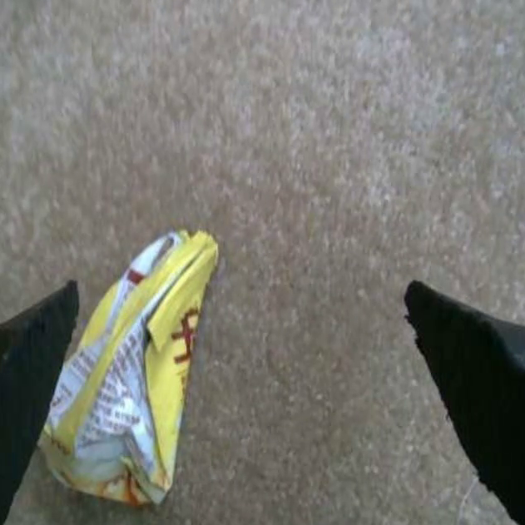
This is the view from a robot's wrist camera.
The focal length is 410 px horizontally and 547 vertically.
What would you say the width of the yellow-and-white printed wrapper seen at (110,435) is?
4.9 cm
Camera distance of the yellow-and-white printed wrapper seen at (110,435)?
15.6 cm
